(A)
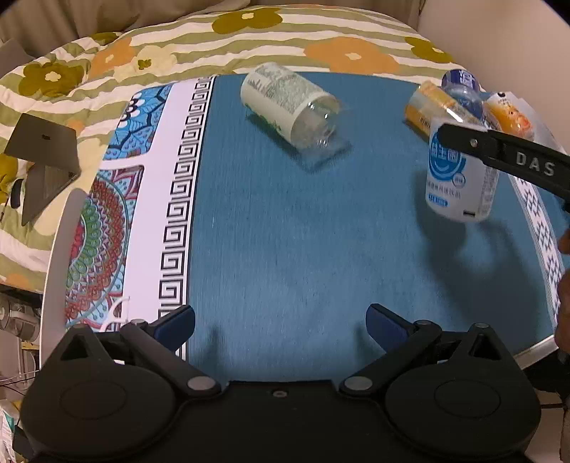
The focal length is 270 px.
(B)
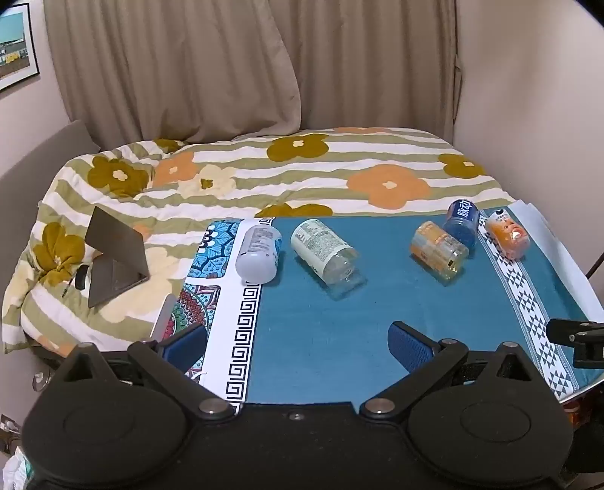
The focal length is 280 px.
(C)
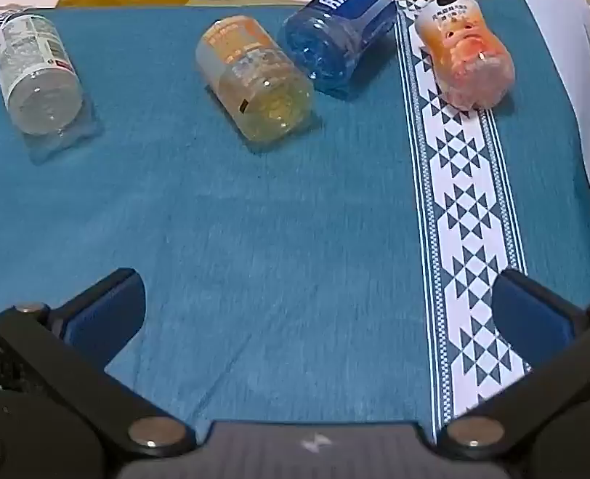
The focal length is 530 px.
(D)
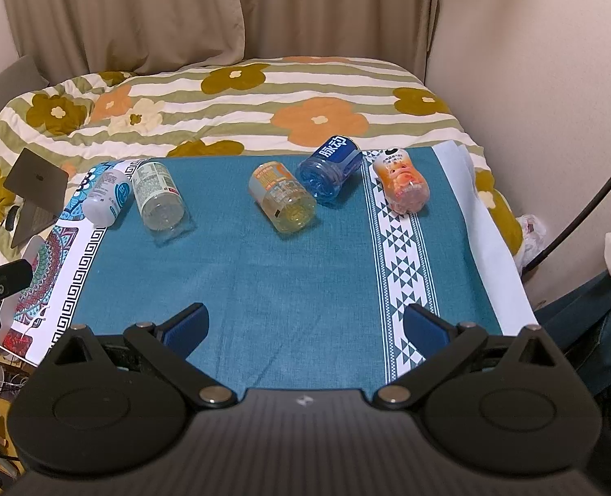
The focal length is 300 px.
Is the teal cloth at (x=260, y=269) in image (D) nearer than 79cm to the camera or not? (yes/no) yes
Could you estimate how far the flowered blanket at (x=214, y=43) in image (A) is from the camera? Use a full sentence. In camera coordinates, the flowered blanket at (x=214, y=43) in image (A) has a depth of 69.2cm.
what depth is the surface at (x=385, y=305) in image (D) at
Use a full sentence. In camera coordinates, the surface at (x=385, y=305) in image (D) has a depth of 33.4cm.
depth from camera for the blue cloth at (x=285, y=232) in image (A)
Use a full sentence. The estimated depth of the blue cloth at (x=285, y=232) in image (A) from the camera is 22.5cm.
